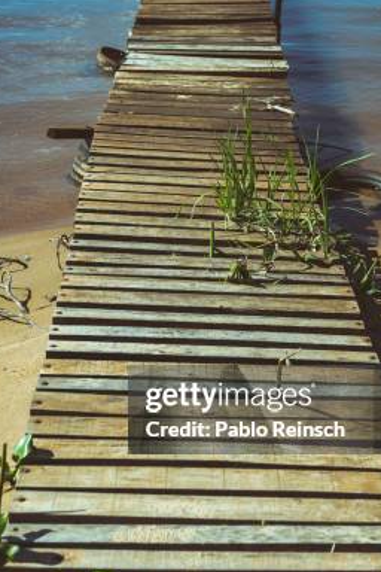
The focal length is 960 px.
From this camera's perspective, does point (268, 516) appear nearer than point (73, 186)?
Yes

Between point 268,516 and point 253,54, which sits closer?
point 268,516

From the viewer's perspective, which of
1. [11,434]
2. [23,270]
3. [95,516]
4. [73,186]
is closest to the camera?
[95,516]

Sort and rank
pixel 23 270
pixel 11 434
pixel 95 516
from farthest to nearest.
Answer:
1. pixel 23 270
2. pixel 11 434
3. pixel 95 516

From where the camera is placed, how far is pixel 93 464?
4341mm

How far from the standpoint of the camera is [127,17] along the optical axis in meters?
16.4

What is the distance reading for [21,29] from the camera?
1560cm

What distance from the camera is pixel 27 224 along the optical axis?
907cm

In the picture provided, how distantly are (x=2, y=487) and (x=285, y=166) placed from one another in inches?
163

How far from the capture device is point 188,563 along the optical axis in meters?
3.87

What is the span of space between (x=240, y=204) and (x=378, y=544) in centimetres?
309

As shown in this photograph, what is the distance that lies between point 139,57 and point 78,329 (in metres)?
5.29

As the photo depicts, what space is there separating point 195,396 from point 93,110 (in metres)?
7.78

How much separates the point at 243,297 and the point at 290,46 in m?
10.0

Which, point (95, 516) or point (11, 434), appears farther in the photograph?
point (11, 434)

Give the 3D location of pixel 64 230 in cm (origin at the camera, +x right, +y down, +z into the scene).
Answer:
(-114, -51, 872)

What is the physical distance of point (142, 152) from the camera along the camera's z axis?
769 centimetres

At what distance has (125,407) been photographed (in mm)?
4706

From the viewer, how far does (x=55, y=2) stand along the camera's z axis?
1719cm

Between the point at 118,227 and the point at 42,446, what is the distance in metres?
2.30

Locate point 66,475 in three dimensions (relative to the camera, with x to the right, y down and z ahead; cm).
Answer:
(-55, 84, 427)

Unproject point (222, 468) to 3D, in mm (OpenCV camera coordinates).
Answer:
(144, 818, 4345)

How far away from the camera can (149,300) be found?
18.2ft
